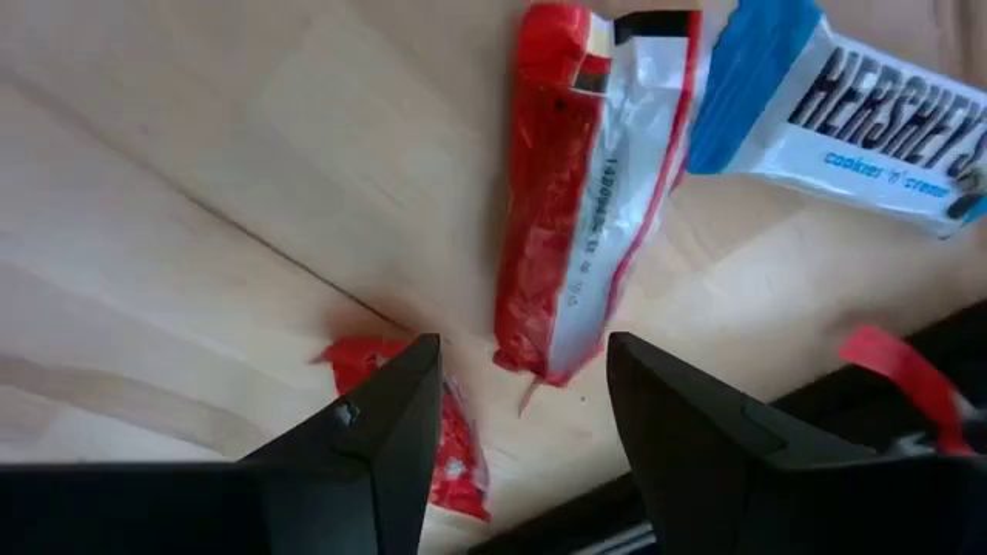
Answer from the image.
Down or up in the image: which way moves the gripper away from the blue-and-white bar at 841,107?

Down

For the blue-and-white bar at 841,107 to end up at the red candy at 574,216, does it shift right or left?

Left

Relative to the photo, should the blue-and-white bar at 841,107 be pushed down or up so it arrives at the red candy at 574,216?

Down

